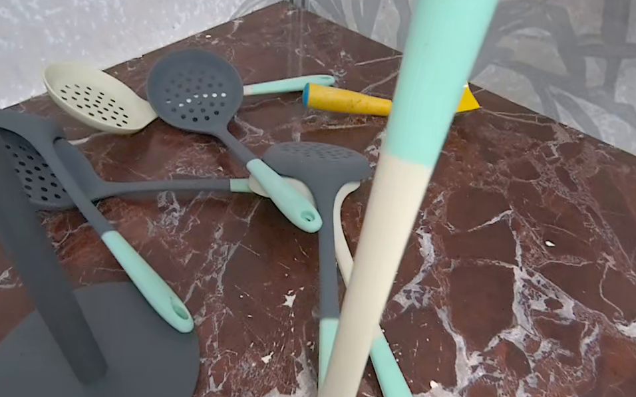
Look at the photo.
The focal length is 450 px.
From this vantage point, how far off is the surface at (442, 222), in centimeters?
Roughly 42.0 centimeters.

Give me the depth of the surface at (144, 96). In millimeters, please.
Roughly 535 millimeters.

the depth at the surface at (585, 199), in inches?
Roughly 18.0 inches.

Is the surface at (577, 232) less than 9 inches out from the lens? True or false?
False.

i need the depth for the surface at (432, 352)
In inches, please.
Roughly 12.6 inches.

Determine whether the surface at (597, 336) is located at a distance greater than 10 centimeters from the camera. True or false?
True.

